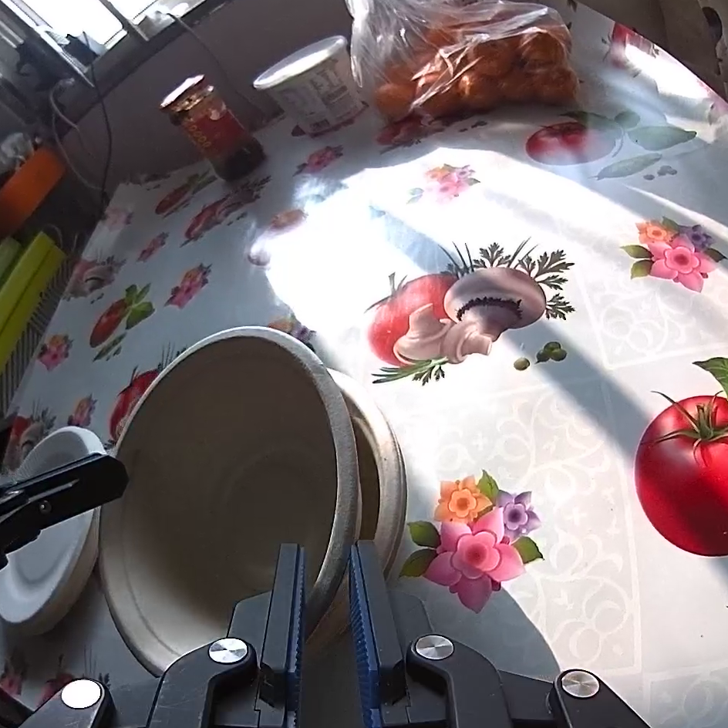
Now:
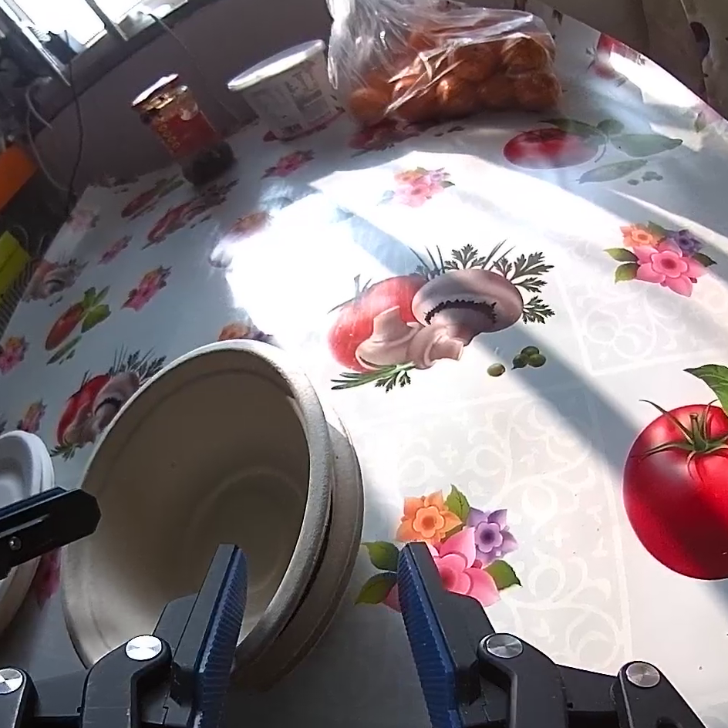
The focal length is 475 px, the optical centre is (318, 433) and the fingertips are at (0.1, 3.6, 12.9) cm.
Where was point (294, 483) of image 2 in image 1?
[318, 460]
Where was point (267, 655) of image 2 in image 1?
[318, 629]
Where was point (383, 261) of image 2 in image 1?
[415, 259]
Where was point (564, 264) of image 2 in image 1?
[584, 261]
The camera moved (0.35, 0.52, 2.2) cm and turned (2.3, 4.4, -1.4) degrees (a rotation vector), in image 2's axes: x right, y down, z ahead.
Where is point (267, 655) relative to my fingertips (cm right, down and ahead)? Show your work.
Match in image 1: (318, 629)
Lens distortion: too large to triangulate
Estimated depth ~ 12.0 cm
Right of the camera ~ -1.4 cm
Down from the camera ~ 6.1 cm
Offset = (right, down, depth) - fingertips = (-1.4, 6.1, 12.0) - (0.1, 3.6, 12.9) = (-1.5, 2.5, -0.9) cm
Between the fingers? no
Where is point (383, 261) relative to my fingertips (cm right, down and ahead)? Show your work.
Match in image 1: (415, 259)
Lens distortion: too large to triangulate
Estimated depth ~ 26.3 cm
Right of the camera ~ 3.8 cm
Down from the camera ~ -10.1 cm
Offset = (right, down, depth) - fingertips = (3.8, -10.1, 26.3) - (0.1, 3.6, 12.9) = (3.7, -13.7, 13.4) cm
Between the fingers? no
